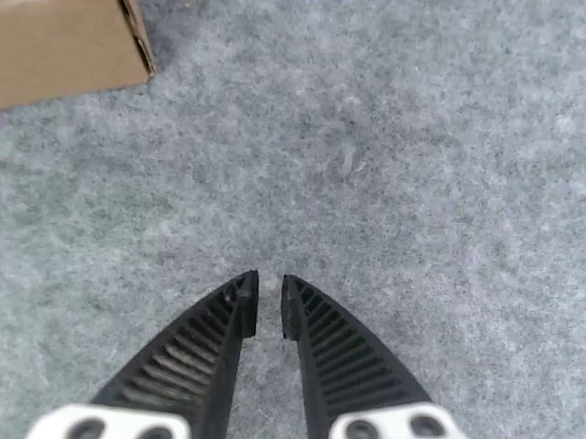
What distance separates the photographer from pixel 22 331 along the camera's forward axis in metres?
0.183

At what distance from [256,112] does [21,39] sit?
0.097 meters

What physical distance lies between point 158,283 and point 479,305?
0.158 m

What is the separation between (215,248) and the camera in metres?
0.197

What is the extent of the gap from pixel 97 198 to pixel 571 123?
0.808ft

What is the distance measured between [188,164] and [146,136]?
0.023 m

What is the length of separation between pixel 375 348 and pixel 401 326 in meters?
0.111

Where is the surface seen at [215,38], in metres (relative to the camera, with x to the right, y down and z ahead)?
(-0.042, -0.089, 0.203)

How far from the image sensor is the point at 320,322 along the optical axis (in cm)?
11.0

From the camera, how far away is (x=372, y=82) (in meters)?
0.212

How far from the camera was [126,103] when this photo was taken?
7.70 inches

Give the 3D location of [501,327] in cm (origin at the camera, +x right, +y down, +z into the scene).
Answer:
(10.2, 5.4, 21.0)

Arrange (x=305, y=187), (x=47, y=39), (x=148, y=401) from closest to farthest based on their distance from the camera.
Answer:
(x=148, y=401) → (x=47, y=39) → (x=305, y=187)

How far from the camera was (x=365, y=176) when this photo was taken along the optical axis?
0.684 feet

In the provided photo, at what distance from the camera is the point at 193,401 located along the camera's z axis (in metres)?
0.084

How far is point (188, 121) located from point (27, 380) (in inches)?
5.38

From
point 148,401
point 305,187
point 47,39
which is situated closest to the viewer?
point 148,401

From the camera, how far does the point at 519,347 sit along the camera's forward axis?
0.692ft

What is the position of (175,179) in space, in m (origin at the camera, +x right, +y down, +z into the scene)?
(-0.060, -0.019, 0.197)

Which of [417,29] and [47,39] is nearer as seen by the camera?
[47,39]

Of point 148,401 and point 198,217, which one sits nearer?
point 148,401

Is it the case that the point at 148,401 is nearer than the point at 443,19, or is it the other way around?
the point at 148,401

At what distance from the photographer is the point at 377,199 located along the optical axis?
20.8 cm
